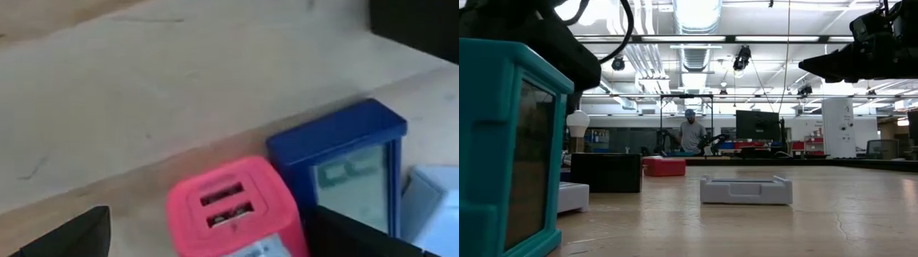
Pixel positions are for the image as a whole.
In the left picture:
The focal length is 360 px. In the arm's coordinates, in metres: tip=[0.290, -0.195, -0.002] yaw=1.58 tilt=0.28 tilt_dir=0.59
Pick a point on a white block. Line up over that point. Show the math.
White block: pixel (458, 208)
Where the gripper would land: (211, 218)
Offset right in the image ~ 0.079 m
Offset up in the image ~ 0.000 m
Image right, in the arm's axes = (cos(yaw), sin(yaw)) = (cos(1.58), sin(1.58)) = (-0.009, 1.000)
Image up, in the arm's axes = (-sin(yaw), cos(yaw)) = (-1.000, -0.009)
Move = offset right * image right + offset up * image up = 0.079 * (-0.009, 1.000) + 0.000 * (-1.000, -0.009) = (-0.001, 0.079) m
Target = tip + move = (0.290, -0.195) + (-0.001, 0.079) = (0.289, -0.116) m
Distance to move = sqrt((-0.001)**2 + 0.079**2) = 0.079 m
Lined up before the move (within 0.02 m)? 0.079 >= 0.02, so no
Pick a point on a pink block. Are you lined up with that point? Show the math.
Pink block: pixel (242, 247)
Where the gripper would land: (211, 218)
Offset right in the image ~ 0.001 m
Offset up in the image ~ 0.013 m (as if seen from straight overhead; perspective puts the point's pixel below the landing spot)
Image right, in the arm's axes = (cos(yaw), sin(yaw)) = (cos(1.58), sin(1.58)) = (-0.009, 1.000)
Image up, in the arm's axes = (-sin(yaw), cos(yaw)) = (-1.000, -0.009)
Move = offset right * image right + offset up * image up = 0.001 * (-0.009, 1.000) + 0.013 * (-1.000, -0.009) = (-0.013, 0.001) m
Target = tip + move = (0.290, -0.195) + (-0.013, 0.001) = (0.277, -0.194) m
Distance to move = sqrt((-0.013)**2 + 0.001**2) = 0.013 m
Lined up (within 0.02 m)? 0.013 < 0.02, so yes
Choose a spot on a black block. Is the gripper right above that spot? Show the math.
Black block: pixel (454, 8)
Where the gripper would land: (211, 218)
Offset right in the image ~ 0.040 m
Offset up in the image ~ 0.063 m
Image right, in the arm's axes = (cos(yaw), sin(yaw)) = (cos(1.58), sin(1.58)) = (-0.009, 1.000)
Image up, in the arm's axes = (-sin(yaw), cos(yaw)) = (-1.000, -0.009)
Move = offset right * image right + offset up * image up = 0.040 * (-0.009, 1.000) + 0.063 * (-1.000, -0.009) = (-0.063, 0.039) m
Target = tip + move = (0.290, -0.195) + (-0.063, 0.039) = (0.227, -0.156) m
Distance to move = sqrt((-0.063)**2 + 0.039**2) = 0.074 m
Lined up (within 0.02 m)? 0.074 >= 0.02, so no
